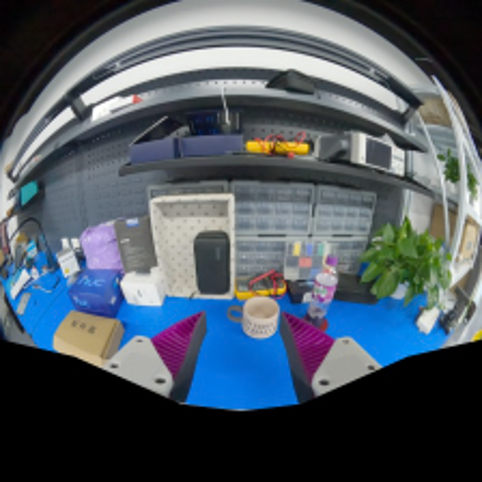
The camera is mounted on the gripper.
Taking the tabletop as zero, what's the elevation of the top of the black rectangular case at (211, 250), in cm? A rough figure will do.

23 centimetres

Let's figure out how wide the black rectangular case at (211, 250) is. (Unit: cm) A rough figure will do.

10 centimetres

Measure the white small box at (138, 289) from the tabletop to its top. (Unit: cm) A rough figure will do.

9 centimetres

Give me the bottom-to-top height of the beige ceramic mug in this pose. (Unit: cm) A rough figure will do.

9 centimetres

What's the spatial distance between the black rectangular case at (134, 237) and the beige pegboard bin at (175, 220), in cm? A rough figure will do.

16 centimetres

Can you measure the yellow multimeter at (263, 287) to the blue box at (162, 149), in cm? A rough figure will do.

54 centimetres

